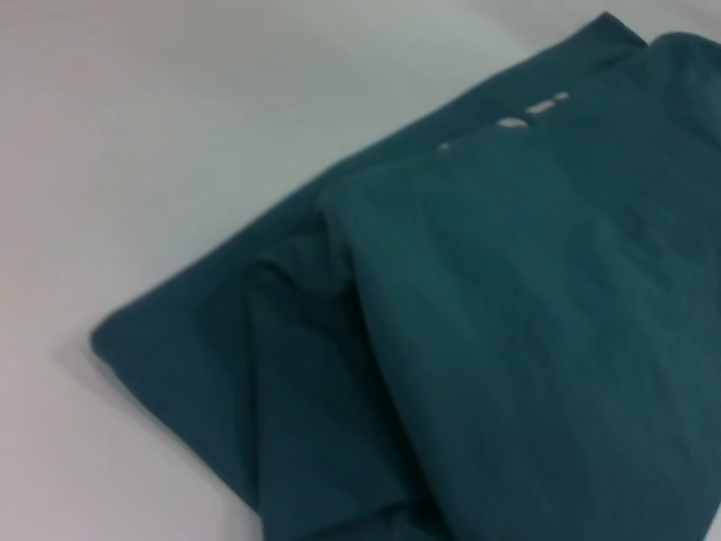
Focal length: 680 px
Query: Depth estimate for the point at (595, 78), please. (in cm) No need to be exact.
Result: 51 centimetres.
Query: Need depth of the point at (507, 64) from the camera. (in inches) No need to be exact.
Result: 21 inches.
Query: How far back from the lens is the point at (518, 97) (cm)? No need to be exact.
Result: 47 centimetres.
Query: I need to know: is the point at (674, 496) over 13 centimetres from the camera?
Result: Yes.
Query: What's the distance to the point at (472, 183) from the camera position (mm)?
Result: 368 millimetres.
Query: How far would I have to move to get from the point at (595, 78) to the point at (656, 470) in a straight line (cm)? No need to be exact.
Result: 32 centimetres.
